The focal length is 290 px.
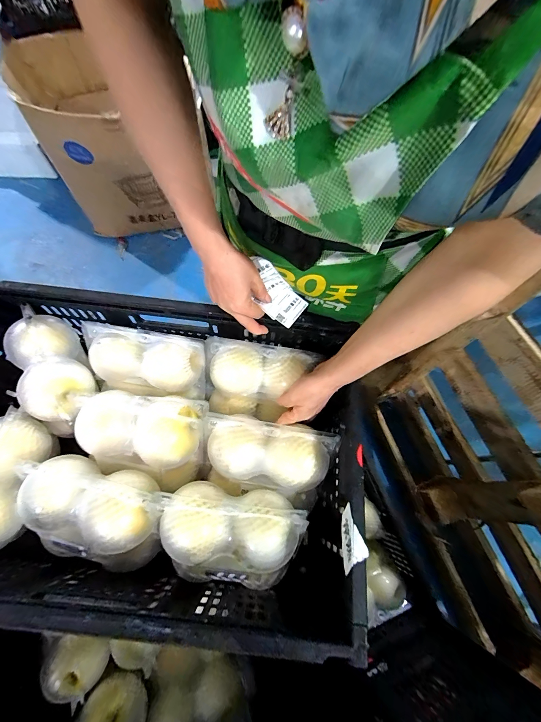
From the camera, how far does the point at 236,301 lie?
376 millimetres

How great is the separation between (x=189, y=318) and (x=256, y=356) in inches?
5.01

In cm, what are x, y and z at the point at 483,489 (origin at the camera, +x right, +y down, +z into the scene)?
(64.8, 38.9, 87.7)

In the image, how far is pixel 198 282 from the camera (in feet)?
4.550

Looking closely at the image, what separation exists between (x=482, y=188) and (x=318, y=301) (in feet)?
0.970

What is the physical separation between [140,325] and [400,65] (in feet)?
1.497

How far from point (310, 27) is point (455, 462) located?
1.129 m

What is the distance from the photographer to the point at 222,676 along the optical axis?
52.0 cm

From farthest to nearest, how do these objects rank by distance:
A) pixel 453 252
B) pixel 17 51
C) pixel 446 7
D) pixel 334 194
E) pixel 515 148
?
pixel 17 51 > pixel 453 252 > pixel 334 194 > pixel 515 148 > pixel 446 7

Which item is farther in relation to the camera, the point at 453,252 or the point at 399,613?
the point at 399,613

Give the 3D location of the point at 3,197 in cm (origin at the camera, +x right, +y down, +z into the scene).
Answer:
(-140.2, -85.6, 151.3)

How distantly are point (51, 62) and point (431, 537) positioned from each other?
2270 millimetres

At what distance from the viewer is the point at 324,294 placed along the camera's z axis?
40.6 cm

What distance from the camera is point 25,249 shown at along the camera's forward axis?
4.591 ft

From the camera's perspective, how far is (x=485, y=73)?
0.408 ft

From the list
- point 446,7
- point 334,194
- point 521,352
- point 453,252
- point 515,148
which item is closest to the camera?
point 446,7

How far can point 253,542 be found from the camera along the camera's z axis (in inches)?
14.06

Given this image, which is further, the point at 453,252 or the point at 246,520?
the point at 246,520

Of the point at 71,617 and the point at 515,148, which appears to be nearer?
the point at 515,148

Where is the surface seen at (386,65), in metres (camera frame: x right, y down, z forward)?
(0.053, -0.136, 0.133)

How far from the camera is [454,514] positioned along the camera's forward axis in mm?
923

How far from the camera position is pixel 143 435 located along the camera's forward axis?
41.5cm

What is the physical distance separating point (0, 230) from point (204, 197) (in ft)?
5.978
